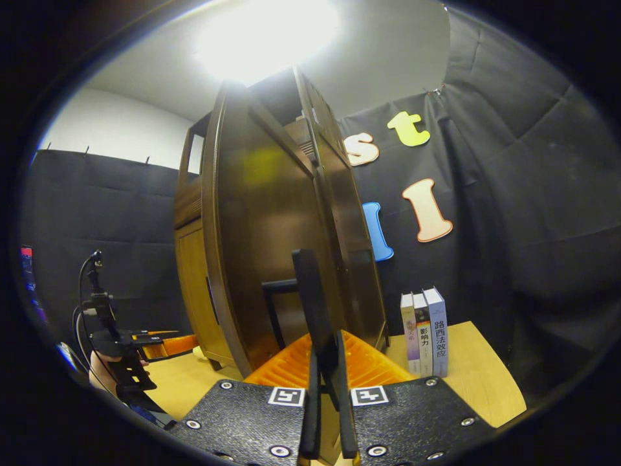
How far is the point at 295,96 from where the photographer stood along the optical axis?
2.185 ft

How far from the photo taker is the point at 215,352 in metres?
0.493

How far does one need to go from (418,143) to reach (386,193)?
350 millimetres

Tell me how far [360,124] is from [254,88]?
2.381ft

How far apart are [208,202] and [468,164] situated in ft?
3.057

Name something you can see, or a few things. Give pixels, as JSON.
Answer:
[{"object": "door handle", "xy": [315, 304]}]

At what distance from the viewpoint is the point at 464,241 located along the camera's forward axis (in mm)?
665

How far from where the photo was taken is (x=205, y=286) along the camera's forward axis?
0.514 metres

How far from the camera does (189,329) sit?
1.060 m

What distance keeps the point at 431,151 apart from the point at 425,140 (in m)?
0.082

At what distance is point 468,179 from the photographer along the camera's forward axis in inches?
25.61

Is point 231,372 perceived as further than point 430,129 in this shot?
No

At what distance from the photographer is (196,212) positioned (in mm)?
555

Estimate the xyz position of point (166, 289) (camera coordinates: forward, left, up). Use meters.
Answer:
(1.075, 0.954, -0.405)

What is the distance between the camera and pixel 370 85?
3.715ft

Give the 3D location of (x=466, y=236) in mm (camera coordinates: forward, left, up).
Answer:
(662, -620, -12)

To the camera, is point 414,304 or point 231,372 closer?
point 414,304

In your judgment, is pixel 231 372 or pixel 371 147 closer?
pixel 231 372
